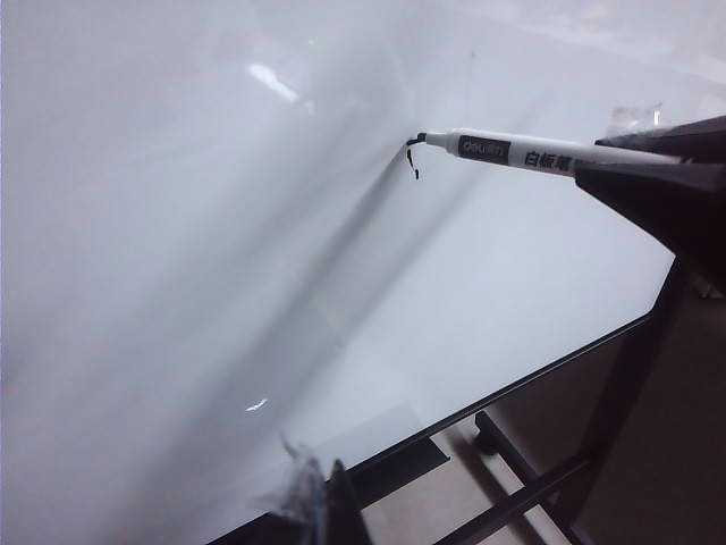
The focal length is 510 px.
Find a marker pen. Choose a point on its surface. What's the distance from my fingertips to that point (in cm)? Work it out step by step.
Where the fingertips would meet: pixel (322, 480), depth ≈ 9.5 cm
Marker pen: pixel (548, 156), depth ≈ 23.3 cm
Ahead = object depth - fingertip depth = 23.3 - 9.5 = 13.8 cm
Right of the fingertips ≈ 8.9 cm
Down from the fingertips ≈ -9.1 cm
Straight-line distance = √(ahead² + right² + down²) = √(13.8² + 8.9² + (-9.1)²) = 18.8 cm
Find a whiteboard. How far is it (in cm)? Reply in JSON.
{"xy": [235, 275], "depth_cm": 28.6}
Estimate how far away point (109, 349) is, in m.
0.27
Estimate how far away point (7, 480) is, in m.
0.29
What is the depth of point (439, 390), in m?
0.47
